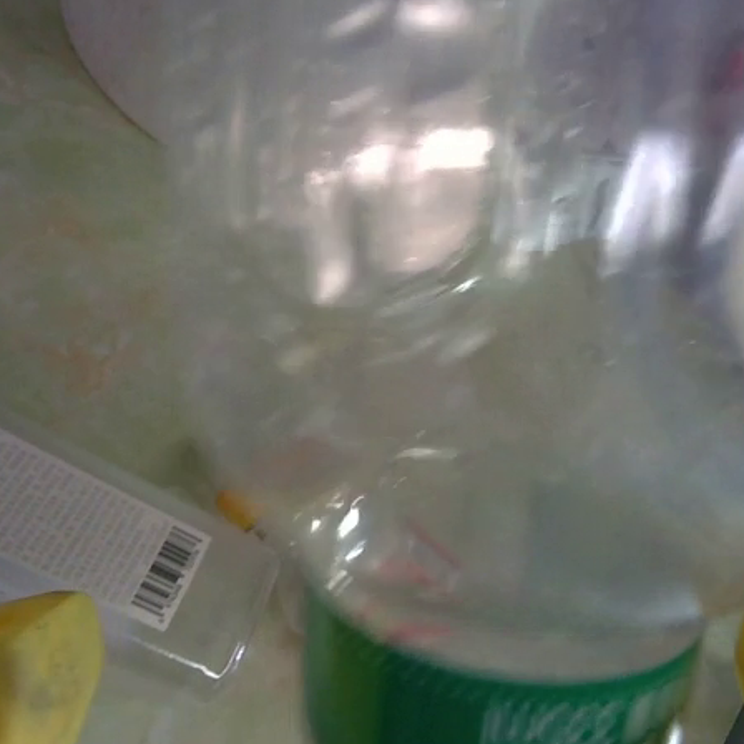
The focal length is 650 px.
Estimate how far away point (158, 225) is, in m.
0.328
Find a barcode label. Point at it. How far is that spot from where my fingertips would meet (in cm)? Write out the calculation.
Where the fingertips would meet: pixel (417, 587), depth: about 9.5 cm
Barcode label: pixel (171, 570), depth: about 20.5 cm
Forward = object depth - fingertip depth = 20.5 - 9.5 = 11.0 cm
Right of the fingertips: about -7.6 cm
Down from the fingertips: about 2.9 cm
Distance = sqrt(forward^2 + right^2 + down^2) = sqrt(11.0^2 + (-7.6)^2 + 2.9^2) = 13.7 cm
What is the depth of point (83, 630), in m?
0.090
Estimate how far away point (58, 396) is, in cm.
26.6
